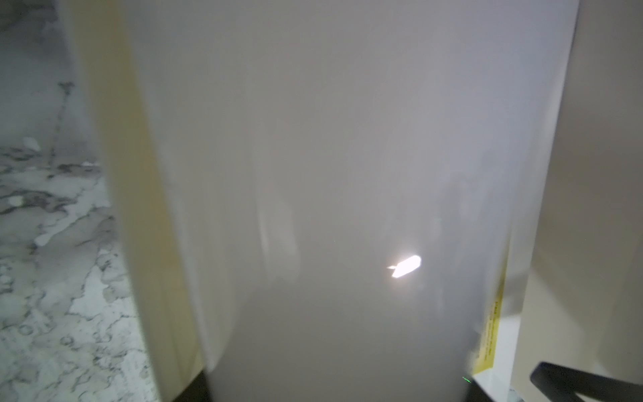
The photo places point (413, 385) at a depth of 6.9 centimeters.
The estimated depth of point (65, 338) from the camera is 10.8 centimeters.
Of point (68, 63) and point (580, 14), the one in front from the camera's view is point (68, 63).
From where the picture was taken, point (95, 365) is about 11.6 centimeters away.
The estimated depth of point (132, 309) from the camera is 11.3 centimeters.
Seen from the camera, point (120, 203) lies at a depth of 10.0 centimeters.
